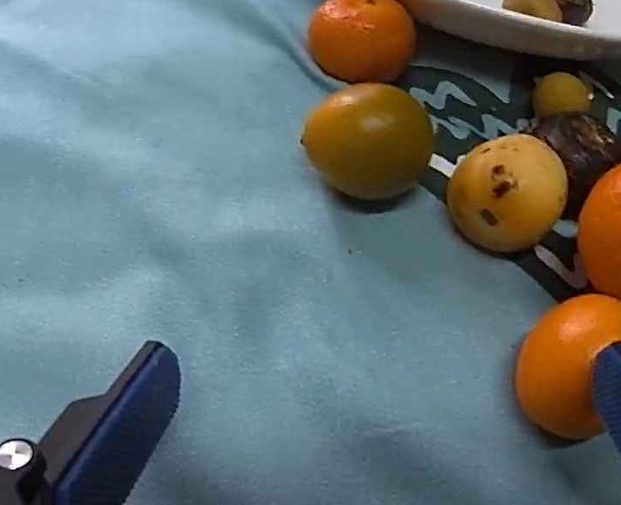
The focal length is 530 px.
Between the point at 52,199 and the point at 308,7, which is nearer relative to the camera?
the point at 52,199

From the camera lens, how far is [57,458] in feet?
0.254

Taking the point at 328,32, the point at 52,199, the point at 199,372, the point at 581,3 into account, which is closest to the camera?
the point at 199,372

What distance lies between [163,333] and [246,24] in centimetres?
15.1

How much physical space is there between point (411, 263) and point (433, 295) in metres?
0.013

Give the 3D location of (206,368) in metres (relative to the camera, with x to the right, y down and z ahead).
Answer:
(-0.029, 0.032, 0.142)

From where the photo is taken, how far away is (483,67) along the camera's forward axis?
0.222 meters

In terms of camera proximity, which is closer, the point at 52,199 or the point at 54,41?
the point at 52,199

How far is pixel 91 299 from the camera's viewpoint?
0.151 m

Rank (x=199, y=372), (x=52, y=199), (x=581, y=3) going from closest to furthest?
1. (x=199, y=372)
2. (x=52, y=199)
3. (x=581, y=3)

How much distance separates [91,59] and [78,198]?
77 millimetres

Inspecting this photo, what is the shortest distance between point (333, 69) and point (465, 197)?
0.081 m

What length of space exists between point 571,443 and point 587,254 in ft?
0.178

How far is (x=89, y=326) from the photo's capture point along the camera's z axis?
0.478 ft

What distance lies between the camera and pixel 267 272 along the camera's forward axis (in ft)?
0.523

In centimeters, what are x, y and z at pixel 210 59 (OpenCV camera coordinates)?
(-4.4, -8.1, 21.4)

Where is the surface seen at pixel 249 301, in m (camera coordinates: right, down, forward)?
(-0.018, 0.014, 0.154)

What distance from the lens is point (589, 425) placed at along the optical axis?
0.115 metres

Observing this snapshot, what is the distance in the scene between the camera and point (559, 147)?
16.8 cm

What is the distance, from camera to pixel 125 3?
9.23 inches

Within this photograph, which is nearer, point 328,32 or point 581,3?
point 328,32

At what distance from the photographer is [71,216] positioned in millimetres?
166

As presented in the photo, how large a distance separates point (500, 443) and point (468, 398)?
0.016 meters
